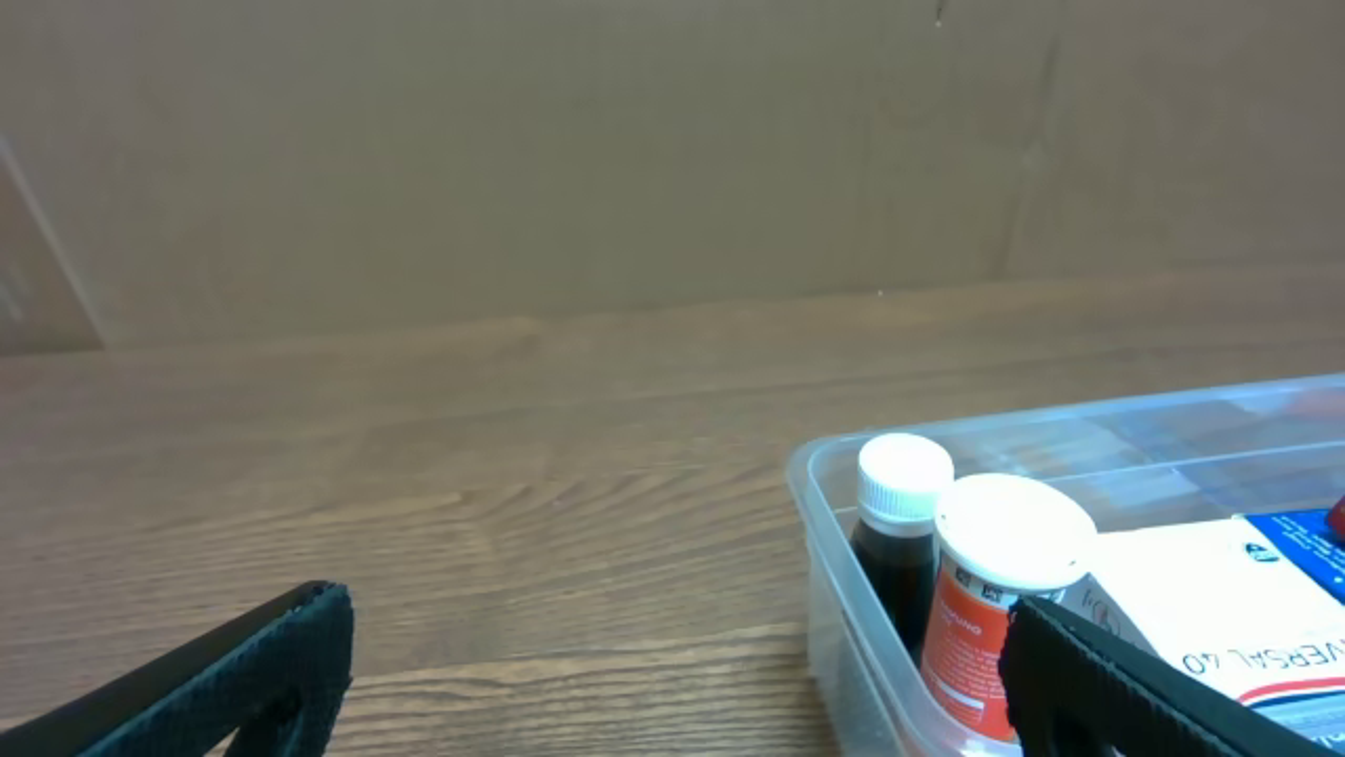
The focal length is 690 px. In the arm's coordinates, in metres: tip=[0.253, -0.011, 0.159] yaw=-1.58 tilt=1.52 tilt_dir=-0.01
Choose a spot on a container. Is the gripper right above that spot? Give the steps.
Container: pixel (1207, 453)
Going straight down, the gripper lands: below the picture
Gap right in the picture ≈ 0.222 m
Gap up in the picture ≈ 0.168 m
Picture right, in the arm's axes = (cos(yaw), sin(yaw)) = (cos(-1.58), sin(-1.58)) = (-0.009, -1.000)
Picture up, in the arm's axes = (-sin(yaw), cos(yaw)) = (1.000, -0.009)
Move = gap right × picture right + gap up × picture up = 0.222 × (-0.009, -1.000) + 0.168 × (1.000, -0.009) = (0.166, -0.224) m
New position = tip + move = (0.253, -0.011) + (0.166, -0.224) = (0.419, -0.235) m
Distance to move = √(0.166² + (-0.224)²) = 0.279 m
Lined up (within 0.02 m)? 0.279 ≥ 0.02, so no
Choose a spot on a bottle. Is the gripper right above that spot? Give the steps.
Bottle: pixel (904, 461)
Going straight down, the gripper lands: below the picture
Gap right in the picture ≈ 0.072 m
Gap up in the picture ≈ 0.111 m
Picture right, in the arm's axes = (cos(yaw), sin(yaw)) = (cos(-1.58), sin(-1.58)) = (-0.009, -1.000)
Picture up, in the arm's axes = (-sin(yaw), cos(yaw)) = (1.000, -0.009)
Move = gap right × picture right + gap up × picture up = 0.072 × (-0.009, -1.000) + 0.111 × (1.000, -0.009) = (0.110, -0.073) m
New position = tip + move = (0.253, -0.011) + (0.110, -0.073) = (0.363, -0.084) m
Distance to move = √(0.110² + (-0.073)²) = 0.132 m
Lined up (within 0.02 m)? 0.132 ≥ 0.02, so no
